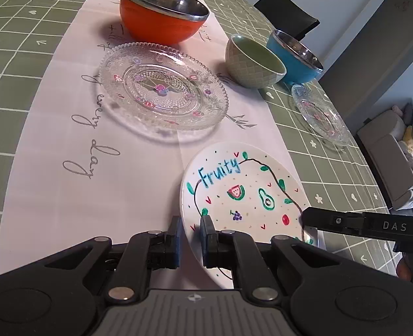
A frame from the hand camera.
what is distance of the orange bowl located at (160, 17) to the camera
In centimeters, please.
It's 25.2 centimeters away.
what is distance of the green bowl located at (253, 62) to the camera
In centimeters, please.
It's 29.8 centimeters away.
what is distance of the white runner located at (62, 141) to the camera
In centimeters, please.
It's 17.0 centimeters away.
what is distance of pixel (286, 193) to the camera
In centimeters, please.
It's 23.4 centimeters away.
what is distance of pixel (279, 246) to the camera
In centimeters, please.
It's 8.9 centimeters away.
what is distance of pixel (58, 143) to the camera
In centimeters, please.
It's 16.9 centimeters away.
